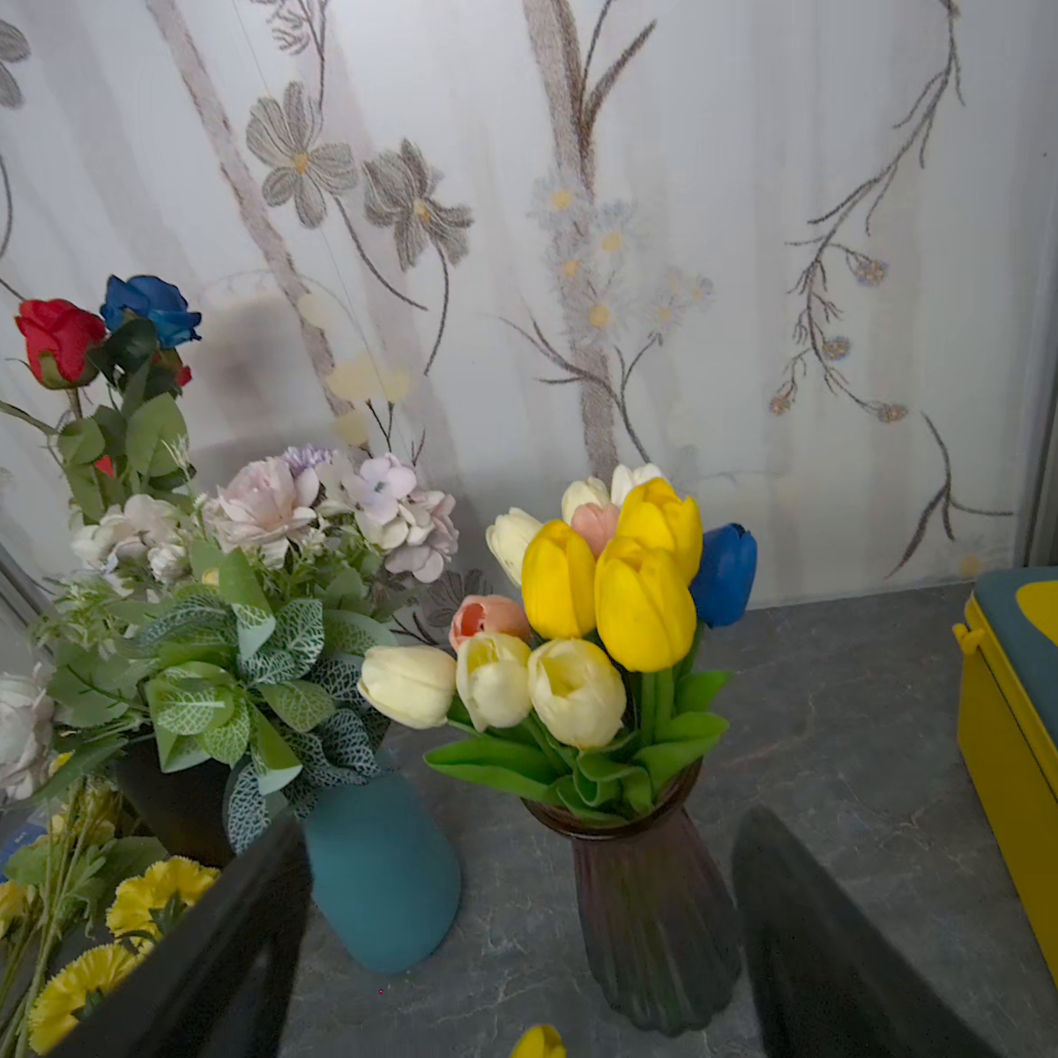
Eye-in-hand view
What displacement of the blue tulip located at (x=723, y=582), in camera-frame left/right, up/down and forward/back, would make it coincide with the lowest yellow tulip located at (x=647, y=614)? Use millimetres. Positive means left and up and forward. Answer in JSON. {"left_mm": 45, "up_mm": -5, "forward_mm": -53}
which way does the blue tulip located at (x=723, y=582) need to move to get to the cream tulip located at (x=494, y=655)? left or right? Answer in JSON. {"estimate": "left"}
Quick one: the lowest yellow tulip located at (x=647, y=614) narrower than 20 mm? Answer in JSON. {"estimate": false}
